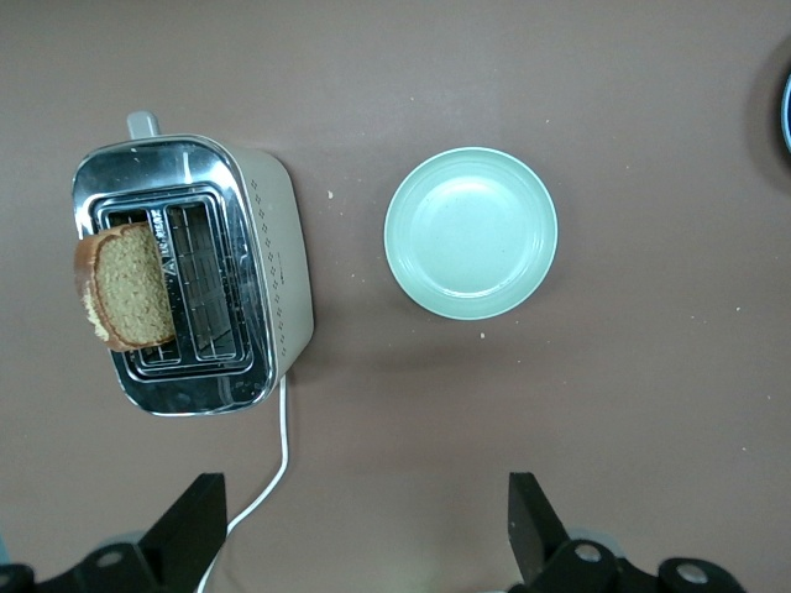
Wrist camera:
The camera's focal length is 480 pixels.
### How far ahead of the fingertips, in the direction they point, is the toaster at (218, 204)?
0.246 m

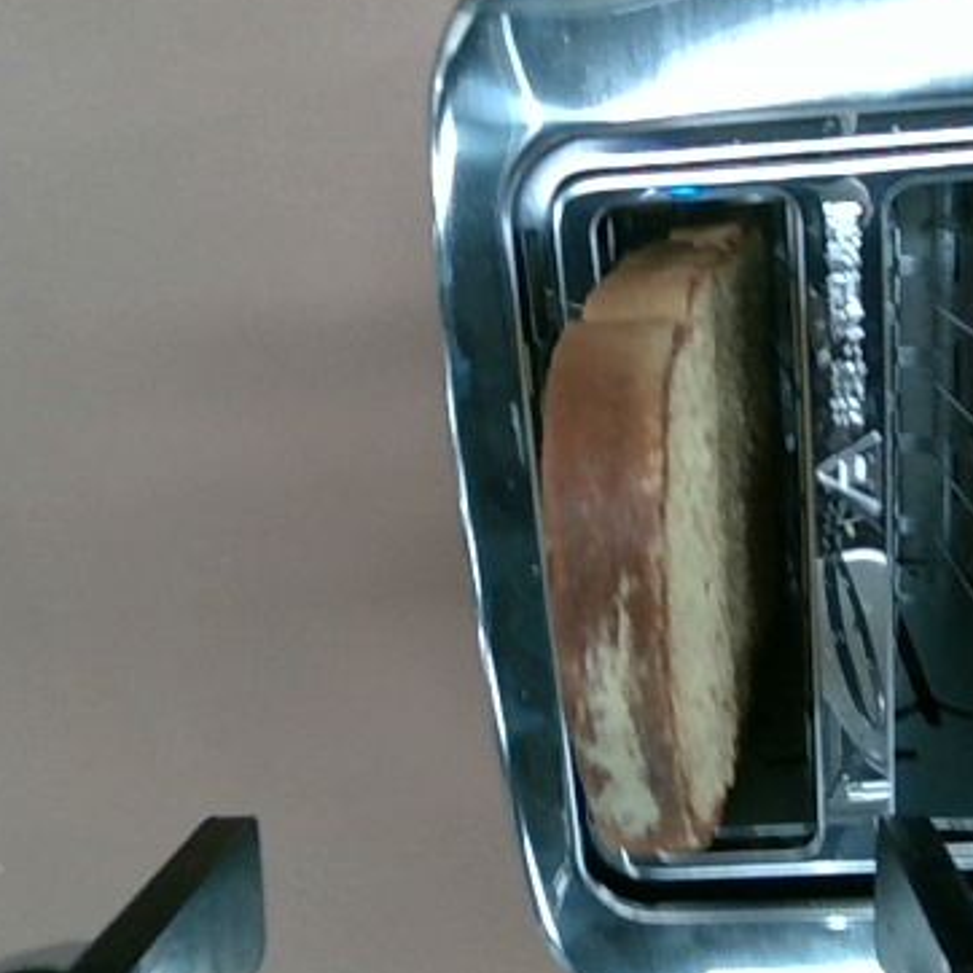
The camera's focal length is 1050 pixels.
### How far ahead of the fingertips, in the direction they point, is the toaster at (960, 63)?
0.021 m

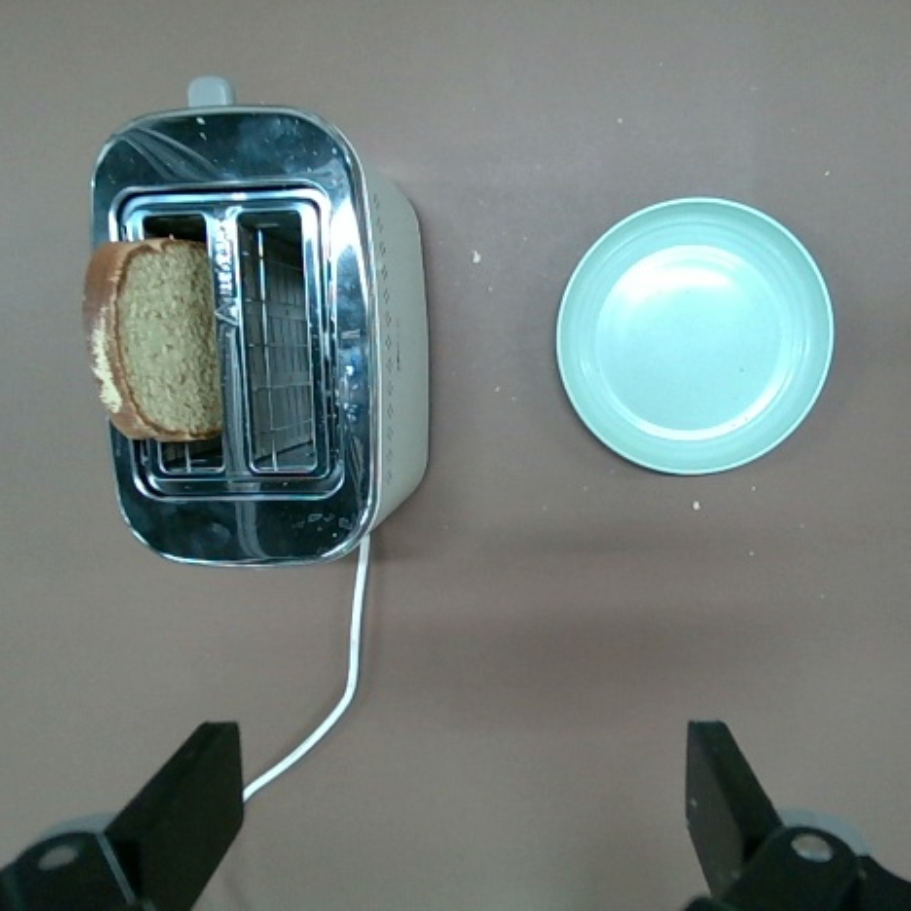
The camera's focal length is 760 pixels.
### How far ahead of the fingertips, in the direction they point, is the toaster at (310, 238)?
0.244 m

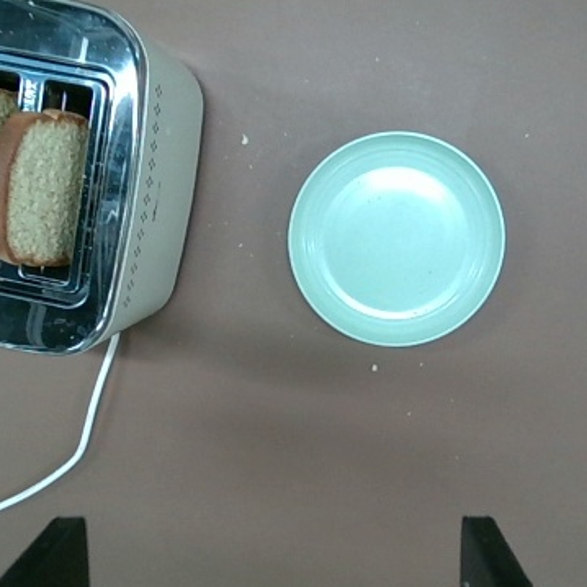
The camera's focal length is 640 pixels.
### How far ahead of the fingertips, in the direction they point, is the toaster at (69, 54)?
0.278 m

